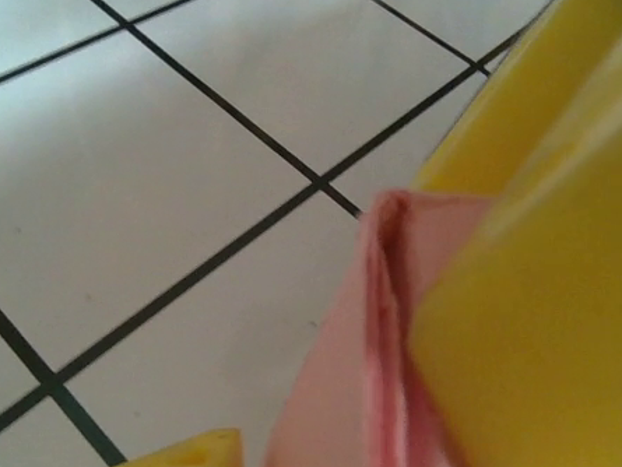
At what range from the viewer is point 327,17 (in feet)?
0.774

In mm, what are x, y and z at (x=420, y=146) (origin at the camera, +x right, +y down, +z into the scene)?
(38, -31, 201)

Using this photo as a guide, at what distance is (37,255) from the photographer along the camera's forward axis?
0.480ft

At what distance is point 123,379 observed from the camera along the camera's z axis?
0.132 meters

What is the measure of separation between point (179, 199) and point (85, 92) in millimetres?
55

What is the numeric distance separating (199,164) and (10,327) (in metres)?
0.074

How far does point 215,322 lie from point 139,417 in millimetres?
31

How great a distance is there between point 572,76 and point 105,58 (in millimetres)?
164

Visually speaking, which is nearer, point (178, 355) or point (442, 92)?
point (178, 355)

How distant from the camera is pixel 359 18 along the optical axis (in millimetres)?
240

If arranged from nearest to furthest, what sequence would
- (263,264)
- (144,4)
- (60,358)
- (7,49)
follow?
(60,358) < (263,264) < (7,49) < (144,4)

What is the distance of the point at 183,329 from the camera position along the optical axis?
143 mm

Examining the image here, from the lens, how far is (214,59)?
207 millimetres

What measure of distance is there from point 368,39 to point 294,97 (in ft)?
0.167

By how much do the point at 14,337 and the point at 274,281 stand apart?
2.73 inches

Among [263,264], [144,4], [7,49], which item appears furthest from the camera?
[144,4]

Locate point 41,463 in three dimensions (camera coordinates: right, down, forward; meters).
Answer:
(-0.060, 0.051, 0.117)

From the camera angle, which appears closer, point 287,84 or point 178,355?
point 178,355

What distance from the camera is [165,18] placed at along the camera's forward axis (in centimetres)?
21.5

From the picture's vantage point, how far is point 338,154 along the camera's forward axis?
0.626 feet

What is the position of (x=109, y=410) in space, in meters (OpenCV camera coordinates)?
(-0.048, 0.042, 0.127)

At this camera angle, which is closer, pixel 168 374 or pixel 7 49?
pixel 168 374

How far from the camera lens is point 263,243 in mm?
164
